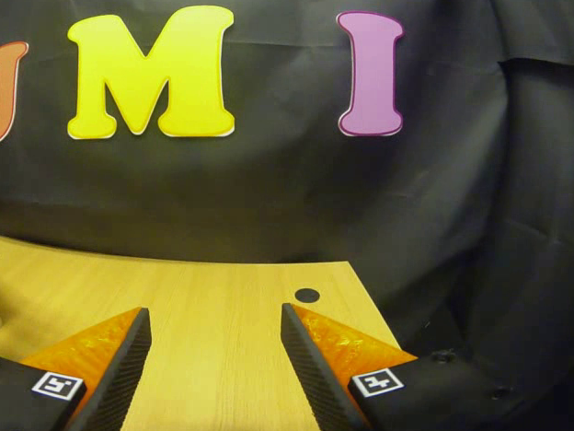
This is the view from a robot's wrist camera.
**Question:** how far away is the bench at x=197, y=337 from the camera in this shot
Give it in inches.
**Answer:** 18.0 inches.

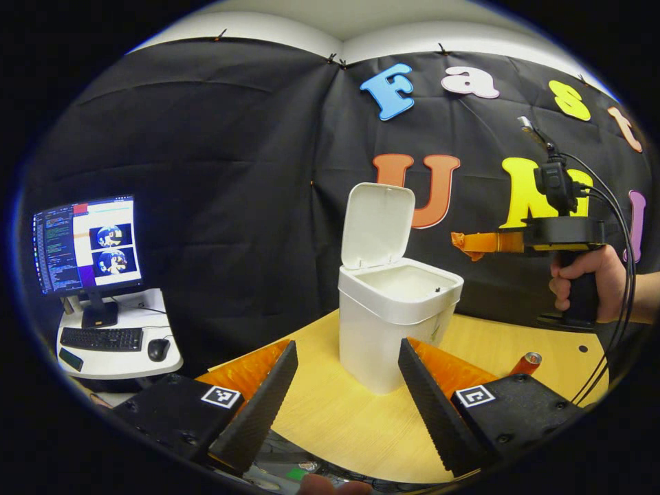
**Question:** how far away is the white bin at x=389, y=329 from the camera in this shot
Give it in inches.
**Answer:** 12.3 inches.

